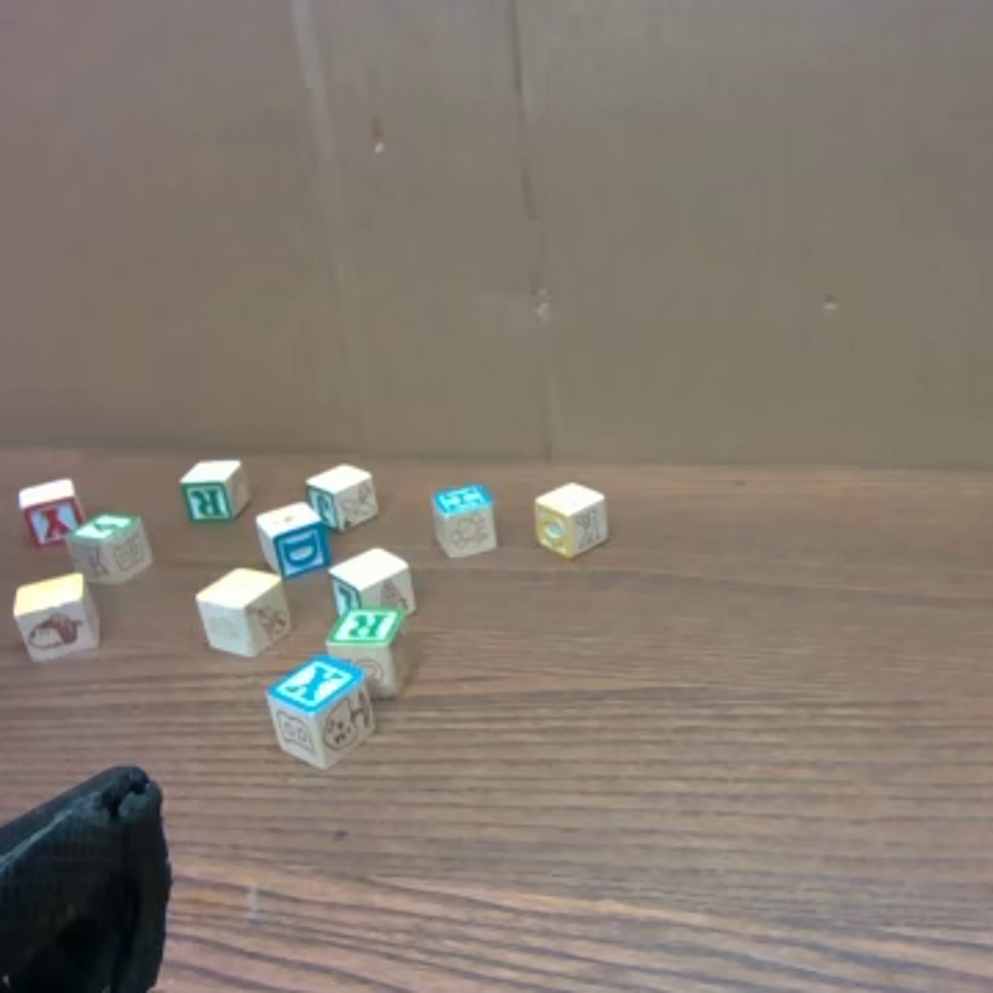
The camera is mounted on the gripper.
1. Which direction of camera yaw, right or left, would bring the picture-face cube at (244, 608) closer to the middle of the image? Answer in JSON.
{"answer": "left"}
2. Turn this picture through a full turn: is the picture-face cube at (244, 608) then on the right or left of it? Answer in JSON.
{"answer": "left"}
